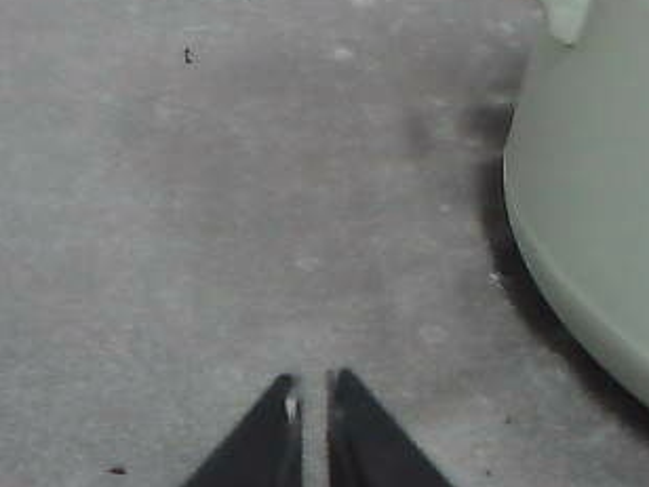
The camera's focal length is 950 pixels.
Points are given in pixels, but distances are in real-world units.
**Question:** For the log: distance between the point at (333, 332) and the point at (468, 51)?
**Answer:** ~235 millimeters

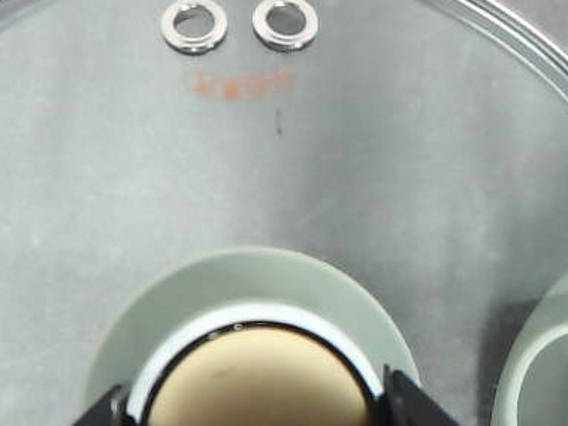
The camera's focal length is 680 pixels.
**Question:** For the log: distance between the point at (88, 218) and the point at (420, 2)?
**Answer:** ~282 millimeters

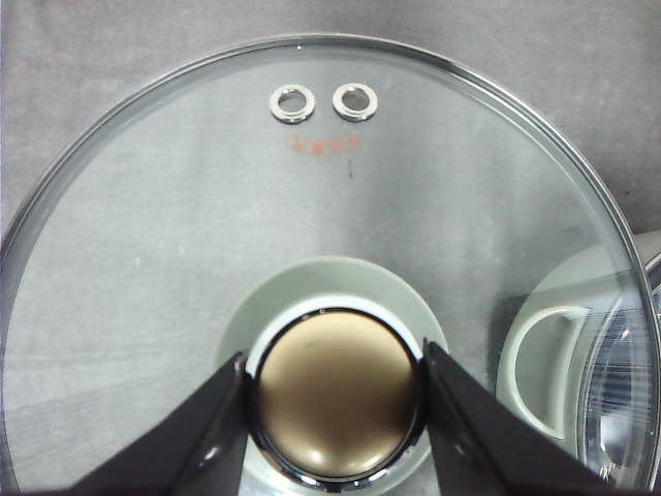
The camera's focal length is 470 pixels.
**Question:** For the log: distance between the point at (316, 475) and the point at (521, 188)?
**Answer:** ~353 millimeters

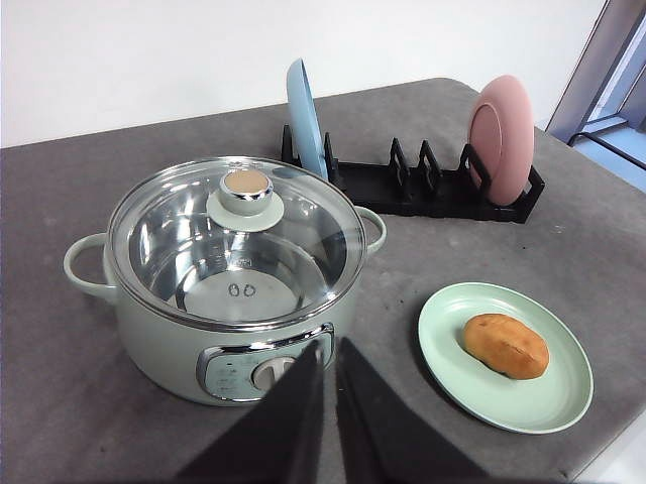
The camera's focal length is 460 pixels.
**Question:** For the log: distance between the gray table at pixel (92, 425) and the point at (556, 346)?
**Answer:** ~516 millimeters

